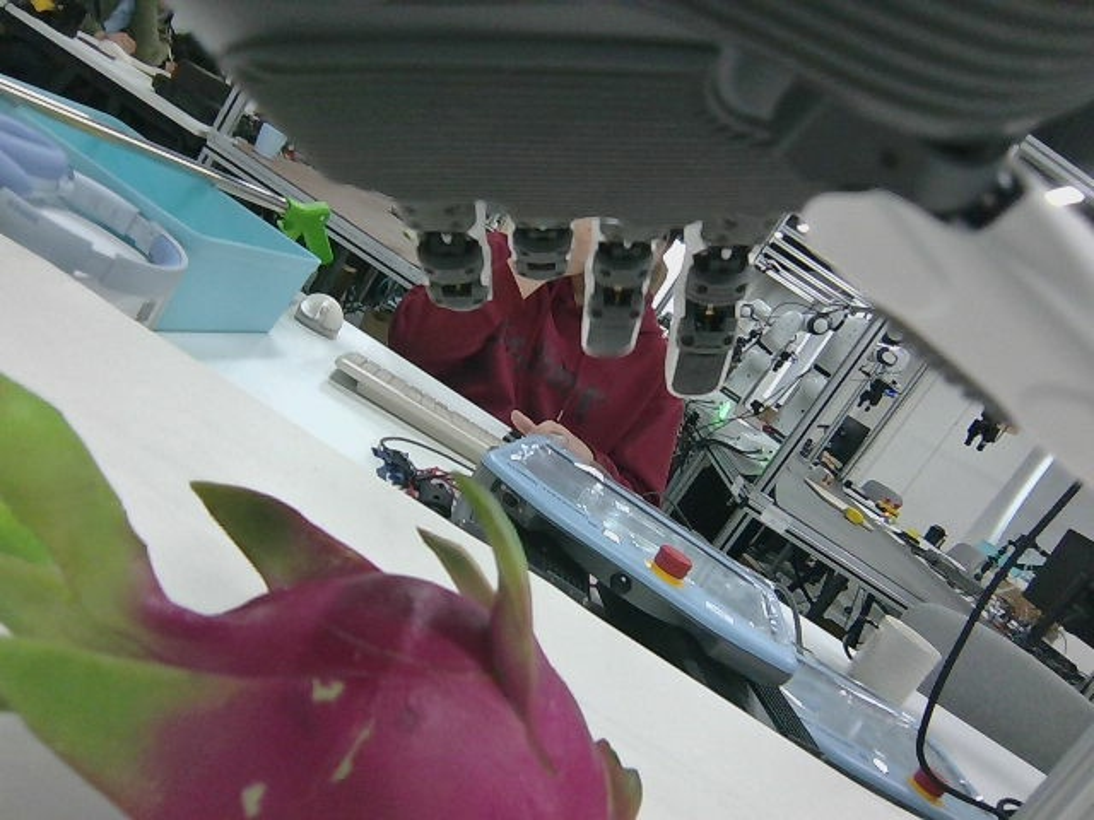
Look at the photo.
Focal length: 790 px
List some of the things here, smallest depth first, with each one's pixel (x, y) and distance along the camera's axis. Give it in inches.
- pink dragon fruit: [347, 689], 6.2 in
- white headphones: [43, 202], 24.3 in
- light blue plastic bin: [243, 274], 30.7 in
- white keyboard: [412, 405], 36.4 in
- white cup: [894, 661], 39.7 in
- green plastic clip: [308, 221], 41.4 in
- white computer mouse: [323, 315], 41.5 in

